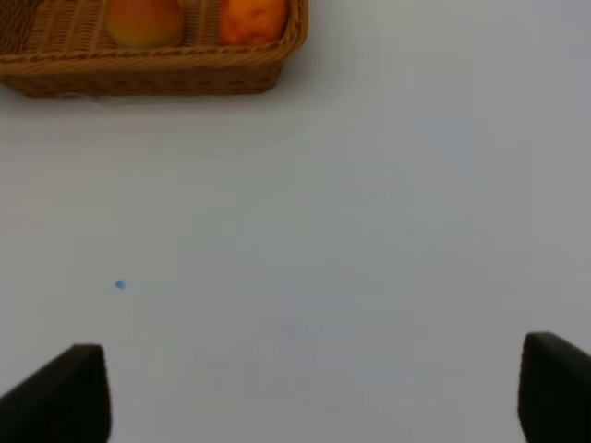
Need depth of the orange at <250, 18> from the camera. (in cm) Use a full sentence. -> Seen from the camera, the orange at <250, 18> lies at a depth of 44.3 cm.
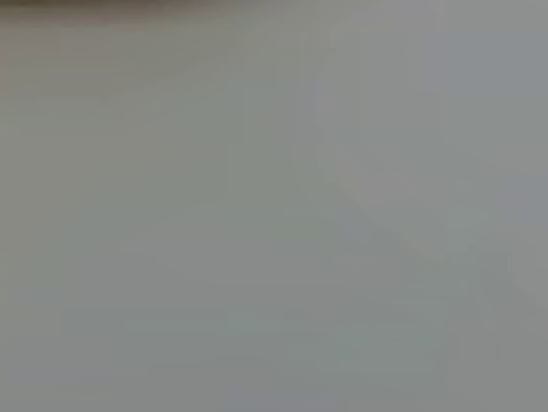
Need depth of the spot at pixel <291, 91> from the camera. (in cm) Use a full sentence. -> Seen from the camera, the spot at pixel <291, 91> lies at a depth of 46.4 cm.
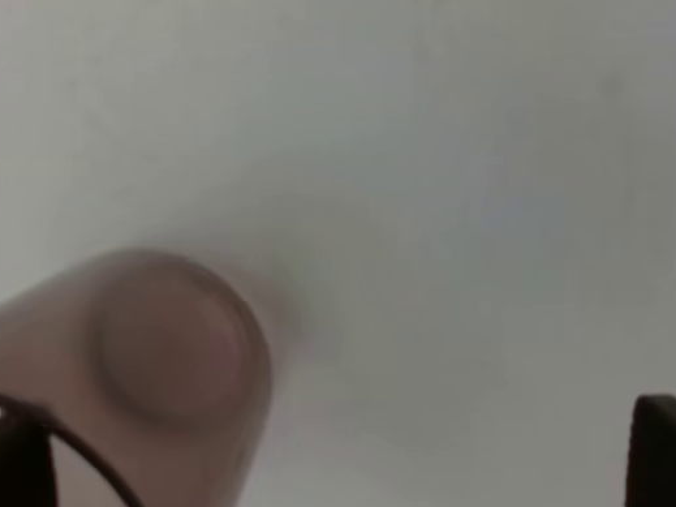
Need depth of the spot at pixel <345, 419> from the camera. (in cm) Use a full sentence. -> Seen from the camera, the spot at pixel <345, 419> lies at a depth of 20.7 cm.
